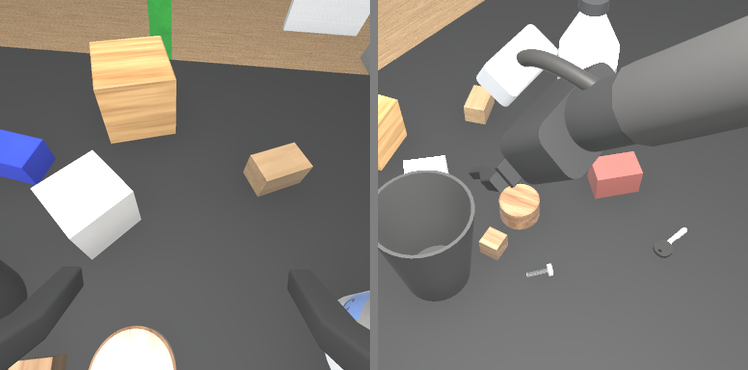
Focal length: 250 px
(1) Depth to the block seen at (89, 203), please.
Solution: 14.4 cm
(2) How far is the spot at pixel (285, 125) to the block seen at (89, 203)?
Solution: 19.7 cm
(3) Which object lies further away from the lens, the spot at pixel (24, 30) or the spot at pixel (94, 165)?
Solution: the spot at pixel (24, 30)
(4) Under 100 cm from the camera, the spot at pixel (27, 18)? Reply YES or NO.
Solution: NO
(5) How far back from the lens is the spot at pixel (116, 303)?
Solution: 15.6 cm
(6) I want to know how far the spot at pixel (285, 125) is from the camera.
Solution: 24.3 cm
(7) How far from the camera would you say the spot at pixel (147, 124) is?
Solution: 21.2 cm
